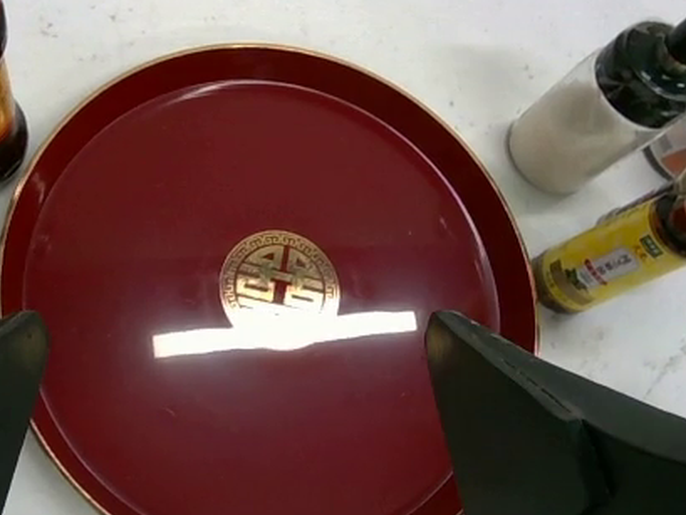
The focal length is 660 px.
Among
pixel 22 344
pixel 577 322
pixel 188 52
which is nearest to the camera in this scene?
pixel 22 344

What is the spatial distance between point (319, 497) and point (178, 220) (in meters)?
0.17

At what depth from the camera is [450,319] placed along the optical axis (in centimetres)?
14.3

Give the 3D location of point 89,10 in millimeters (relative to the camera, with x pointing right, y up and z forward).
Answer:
(-160, 157, 396)

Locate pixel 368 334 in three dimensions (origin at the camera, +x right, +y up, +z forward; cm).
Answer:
(1.4, -4.5, 38.5)

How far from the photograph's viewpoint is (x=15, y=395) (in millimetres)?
127

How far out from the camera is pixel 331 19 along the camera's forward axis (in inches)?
18.06

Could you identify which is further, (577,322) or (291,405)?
(577,322)

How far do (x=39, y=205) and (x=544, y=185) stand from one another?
32.5 cm

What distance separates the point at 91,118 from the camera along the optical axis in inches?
13.95

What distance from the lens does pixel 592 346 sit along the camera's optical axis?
440 millimetres

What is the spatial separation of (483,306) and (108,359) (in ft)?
0.74

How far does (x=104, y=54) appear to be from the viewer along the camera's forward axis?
0.39 metres

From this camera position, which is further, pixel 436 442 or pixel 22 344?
pixel 436 442

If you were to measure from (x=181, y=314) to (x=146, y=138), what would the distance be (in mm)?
110

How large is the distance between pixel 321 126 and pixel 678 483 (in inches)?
14.66

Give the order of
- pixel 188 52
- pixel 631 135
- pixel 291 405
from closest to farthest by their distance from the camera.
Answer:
pixel 291 405
pixel 188 52
pixel 631 135

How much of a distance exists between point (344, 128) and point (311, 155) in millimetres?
33

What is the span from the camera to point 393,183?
425mm

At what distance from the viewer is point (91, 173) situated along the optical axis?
358mm

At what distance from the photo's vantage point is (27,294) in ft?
1.05

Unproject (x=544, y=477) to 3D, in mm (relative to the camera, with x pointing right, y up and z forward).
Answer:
(28, -31, 96)

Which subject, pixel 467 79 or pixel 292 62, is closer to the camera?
pixel 292 62
